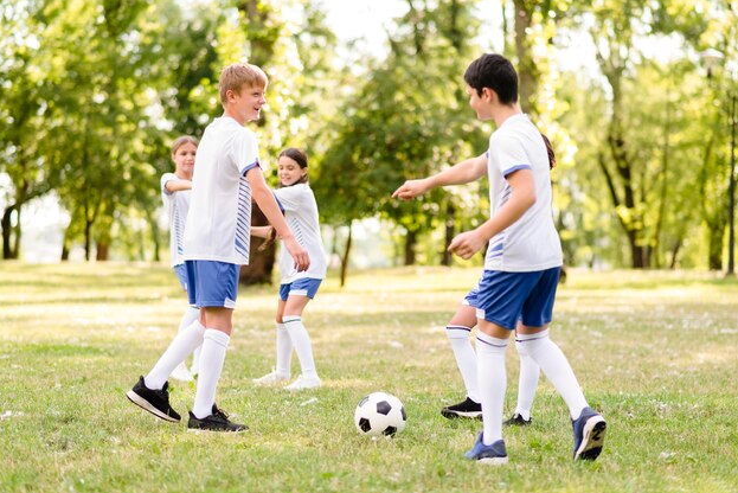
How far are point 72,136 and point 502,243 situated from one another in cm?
3801

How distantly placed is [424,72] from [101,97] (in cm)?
1671

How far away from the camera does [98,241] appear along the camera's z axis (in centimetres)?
5224

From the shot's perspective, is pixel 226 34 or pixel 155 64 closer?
pixel 226 34

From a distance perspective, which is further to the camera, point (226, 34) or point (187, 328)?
point (226, 34)

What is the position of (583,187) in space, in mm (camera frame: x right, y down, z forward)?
(11976, -3275, 53507)

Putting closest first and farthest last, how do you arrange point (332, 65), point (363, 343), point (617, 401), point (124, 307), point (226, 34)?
point (617, 401) < point (363, 343) < point (124, 307) < point (226, 34) < point (332, 65)

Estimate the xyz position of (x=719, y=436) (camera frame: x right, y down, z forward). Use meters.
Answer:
(2.21, 1.20, 6.05)

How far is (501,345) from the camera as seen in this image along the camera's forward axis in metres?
5.15

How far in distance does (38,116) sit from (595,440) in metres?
41.2

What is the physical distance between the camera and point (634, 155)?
47.4 m

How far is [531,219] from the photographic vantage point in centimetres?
501

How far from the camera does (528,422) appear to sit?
6.36 meters

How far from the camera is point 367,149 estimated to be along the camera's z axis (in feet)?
83.8

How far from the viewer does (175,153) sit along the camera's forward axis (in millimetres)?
8171

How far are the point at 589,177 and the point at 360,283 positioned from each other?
24.9 m

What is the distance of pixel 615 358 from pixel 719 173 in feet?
125

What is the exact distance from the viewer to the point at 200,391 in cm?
596

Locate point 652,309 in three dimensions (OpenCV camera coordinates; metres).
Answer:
(5.38, 1.20, 18.21)

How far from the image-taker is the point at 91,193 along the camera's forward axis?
45.0 meters

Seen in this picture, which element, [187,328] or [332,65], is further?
[332,65]

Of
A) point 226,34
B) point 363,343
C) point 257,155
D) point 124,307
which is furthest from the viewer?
point 226,34

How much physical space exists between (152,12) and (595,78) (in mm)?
21519
